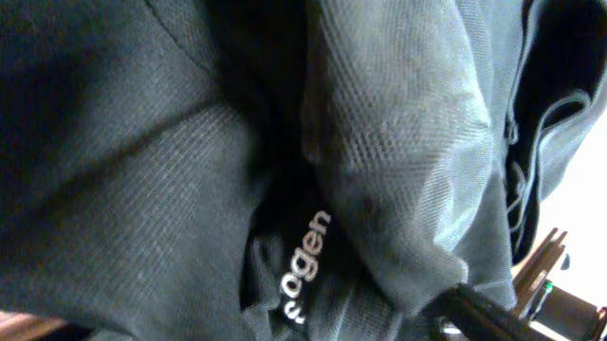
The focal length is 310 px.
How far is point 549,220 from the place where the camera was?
0.453 meters

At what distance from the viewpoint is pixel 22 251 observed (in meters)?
0.060

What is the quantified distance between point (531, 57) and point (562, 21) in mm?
21

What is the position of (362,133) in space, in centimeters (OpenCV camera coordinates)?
(1.4, -0.9, 7.3)

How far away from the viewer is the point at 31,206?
6.2cm

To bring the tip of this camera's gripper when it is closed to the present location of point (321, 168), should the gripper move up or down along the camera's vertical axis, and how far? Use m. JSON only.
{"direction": "up", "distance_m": 0.035}

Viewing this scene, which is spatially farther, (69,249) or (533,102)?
(533,102)

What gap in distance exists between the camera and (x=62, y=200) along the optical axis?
0.064 m

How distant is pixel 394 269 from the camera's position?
0.272 ft

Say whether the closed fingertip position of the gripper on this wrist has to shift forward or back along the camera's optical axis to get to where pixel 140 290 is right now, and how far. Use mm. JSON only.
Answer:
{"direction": "back", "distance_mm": 25}

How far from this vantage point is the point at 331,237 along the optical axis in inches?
3.78

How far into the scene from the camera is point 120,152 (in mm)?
69

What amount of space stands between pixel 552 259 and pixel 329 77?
0.564 m

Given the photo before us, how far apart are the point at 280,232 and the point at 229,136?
0.114ft

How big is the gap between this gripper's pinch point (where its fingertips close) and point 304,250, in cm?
0.9

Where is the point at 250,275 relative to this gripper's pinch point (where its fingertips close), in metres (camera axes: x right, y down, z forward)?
(-0.016, -0.001, 0.003)

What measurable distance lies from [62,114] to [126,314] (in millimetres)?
45

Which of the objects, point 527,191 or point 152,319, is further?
point 527,191

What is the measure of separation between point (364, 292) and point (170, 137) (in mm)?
68

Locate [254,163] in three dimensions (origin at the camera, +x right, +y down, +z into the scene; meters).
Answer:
(-0.016, -0.003, 0.096)

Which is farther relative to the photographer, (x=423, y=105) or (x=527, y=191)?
(x=527, y=191)

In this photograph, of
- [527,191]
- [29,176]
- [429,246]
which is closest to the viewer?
[29,176]

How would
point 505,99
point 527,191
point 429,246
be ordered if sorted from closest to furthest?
point 429,246 → point 505,99 → point 527,191

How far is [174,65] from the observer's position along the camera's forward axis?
0.076 metres

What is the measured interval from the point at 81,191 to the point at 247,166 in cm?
4.2

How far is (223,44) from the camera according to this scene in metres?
0.081

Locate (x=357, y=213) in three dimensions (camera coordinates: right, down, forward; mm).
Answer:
(14, 11, 81)
